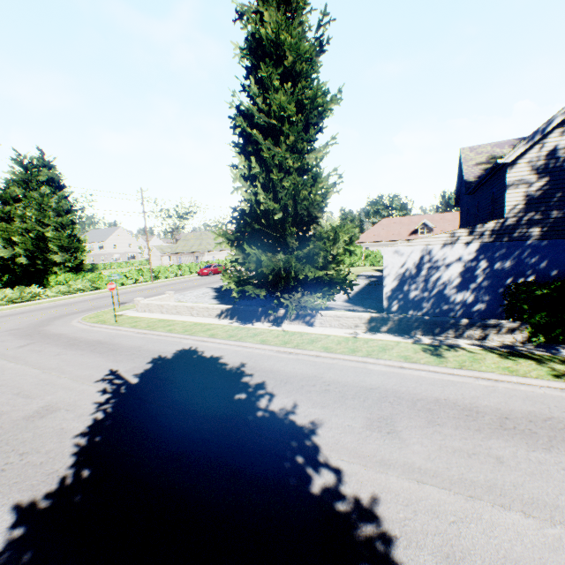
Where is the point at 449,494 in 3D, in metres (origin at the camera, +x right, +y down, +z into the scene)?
(2.58, 3.27, 4.36)

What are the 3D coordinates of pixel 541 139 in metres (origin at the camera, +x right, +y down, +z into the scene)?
(10.39, -5.75, 11.33)

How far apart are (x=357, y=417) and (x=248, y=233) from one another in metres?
10.4

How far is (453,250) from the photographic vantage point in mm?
13242

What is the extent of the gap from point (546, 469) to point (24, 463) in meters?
9.54

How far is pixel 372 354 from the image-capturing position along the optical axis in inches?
376

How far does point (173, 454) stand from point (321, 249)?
9.11 m

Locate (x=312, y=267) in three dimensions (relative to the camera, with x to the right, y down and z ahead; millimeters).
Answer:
(1396, -708, 12945)

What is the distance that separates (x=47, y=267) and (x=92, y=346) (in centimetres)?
3760

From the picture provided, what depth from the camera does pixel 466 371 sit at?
8.02 m

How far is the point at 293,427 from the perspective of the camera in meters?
6.16

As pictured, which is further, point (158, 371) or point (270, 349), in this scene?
point (270, 349)

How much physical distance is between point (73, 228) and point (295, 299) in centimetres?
3973

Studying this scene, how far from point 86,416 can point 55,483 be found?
223cm

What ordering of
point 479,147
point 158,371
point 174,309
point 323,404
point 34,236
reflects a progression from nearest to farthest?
point 323,404 < point 158,371 < point 174,309 < point 479,147 < point 34,236

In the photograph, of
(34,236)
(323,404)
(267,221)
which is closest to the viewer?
(323,404)

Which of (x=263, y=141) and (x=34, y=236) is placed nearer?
(x=263, y=141)

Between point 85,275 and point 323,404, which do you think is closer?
point 323,404

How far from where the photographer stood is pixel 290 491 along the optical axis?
4.59 meters

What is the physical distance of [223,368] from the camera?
9406 mm

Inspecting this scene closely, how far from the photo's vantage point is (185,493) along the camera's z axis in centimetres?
467

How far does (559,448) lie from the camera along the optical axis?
5.13 metres

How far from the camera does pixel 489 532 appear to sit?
3771mm
